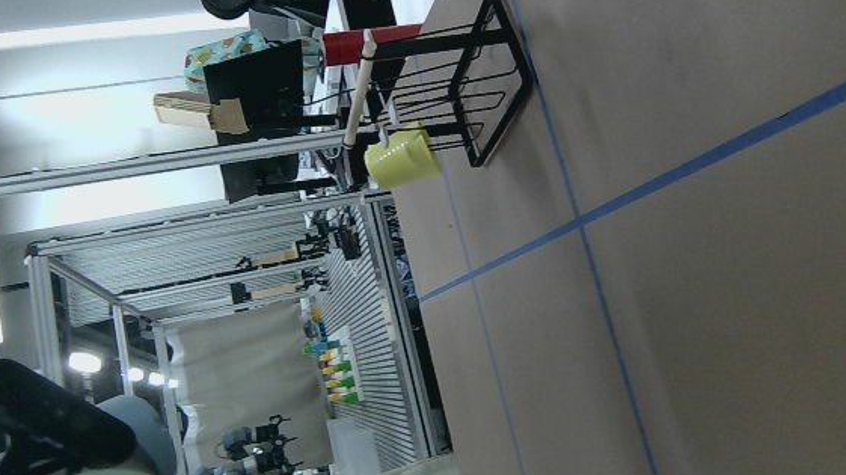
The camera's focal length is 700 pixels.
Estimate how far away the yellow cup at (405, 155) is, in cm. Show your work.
Actual size: about 8.3 cm
Endpoints: (366, 168), (428, 148)
Size in pixels = sqrt((428 - 366)^2 + (168 - 148)^2) = 65 px
Distance from the camera = focal length * actual size / size in pixels = 700 * 8.3 / 65 = 89.4 cm
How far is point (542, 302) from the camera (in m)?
0.864
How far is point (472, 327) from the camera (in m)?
1.150
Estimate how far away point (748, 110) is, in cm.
47.3
